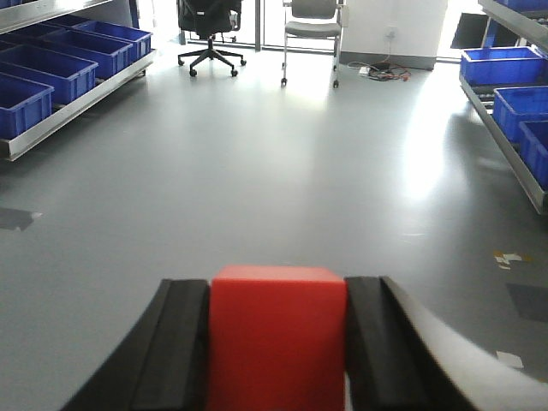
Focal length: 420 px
Q1. Is the spot at pixel column 301, row 384 out past 0.05 meters from the camera? Return a boolean.
A1. true

Q2. If I'm looking through this camera, how far away is the spot at pixel column 485, row 271 in m? Digits only.
A2. 1.62

Q3. What's the distance to the spot at pixel column 238, row 345 from the camera position in m? Digits only.
A3. 0.10

Q4. distance camera the spot at pixel column 330, row 26
Use m. Digits only.
A4. 3.45

